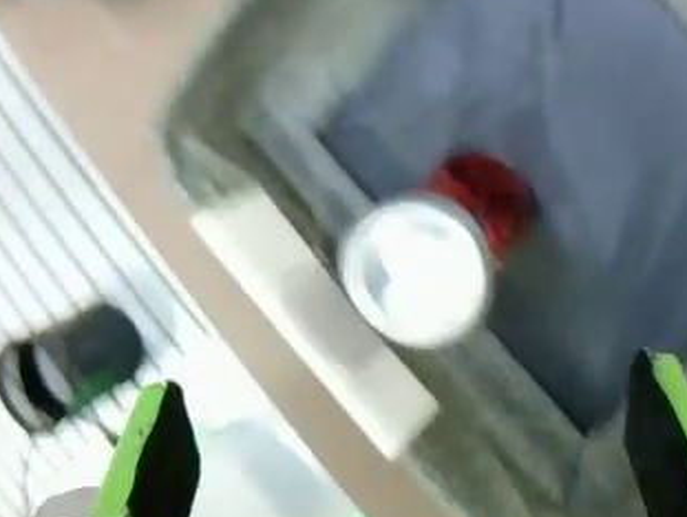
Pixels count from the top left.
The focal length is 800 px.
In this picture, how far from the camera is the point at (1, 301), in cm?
~69.6 cm.
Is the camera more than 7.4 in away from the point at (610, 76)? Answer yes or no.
Yes.
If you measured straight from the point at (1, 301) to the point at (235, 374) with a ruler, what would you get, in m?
~0.249 m.
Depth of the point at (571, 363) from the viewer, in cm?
~38.2 cm.
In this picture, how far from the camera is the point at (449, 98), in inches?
~14.5 in.
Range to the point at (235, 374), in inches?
~24.2 in.
